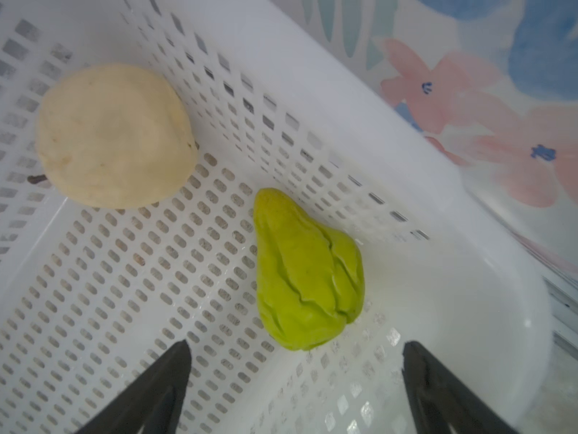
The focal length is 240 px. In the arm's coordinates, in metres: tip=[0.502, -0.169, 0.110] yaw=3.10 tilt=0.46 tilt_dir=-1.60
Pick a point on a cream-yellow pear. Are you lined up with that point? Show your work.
Cream-yellow pear: pixel (115, 135)
Going straight down, the gripper lands at: (302, 326)
Error right in the image ≈ -0.092 m
Error up in the image ≈ 0.086 m
Image right, in the arm's axes = (cos(yaw), sin(yaw)) = (cos(3.10), sin(3.10)) = (-0.999, 0.042)
Image up, in the arm's axes = (-sin(yaw), cos(yaw)) = (-0.042, -0.999)
Move = error right × image right + error up × image up = -0.092 × (-0.999, 0.042) + 0.086 × (-0.042, -0.999) = (0.088, -0.090) m
New position = tip + move = (0.502, -0.169) + (0.088, -0.090) = (0.590, -0.259) m
Distance to move = √(0.088² + (-0.090)²) = 0.126 m
Lined up (within 0.02 m)? 0.126 ≥ 0.02, so no
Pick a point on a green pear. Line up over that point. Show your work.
Green pear: pixel (306, 270)
Going straight down, the gripper lands at: (302, 326)
Error right in the image ≈ 0.002 m
Error up in the image ≈ 0.025 m
Image right, in the arm's axes = (cos(yaw), sin(yaw)) = (cos(3.10), sin(3.10)) = (-0.999, 0.042)
Image up, in the arm's axes = (-sin(yaw), cos(yaw)) = (-0.042, -0.999)
Move = error right × image right + error up × image up = 0.002 × (-0.999, 0.042) + 0.025 × (-0.042, -0.999) = (-0.003, -0.025) m
New position = tip + move = (0.502, -0.169) + (-0.003, -0.025) = (0.499, -0.194) m
Distance to move = √((-0.003)² + (-0.025)²) = 0.025 m
Lined up before the move (within 0.02 m)? 0.025 ≥ 0.02, so no
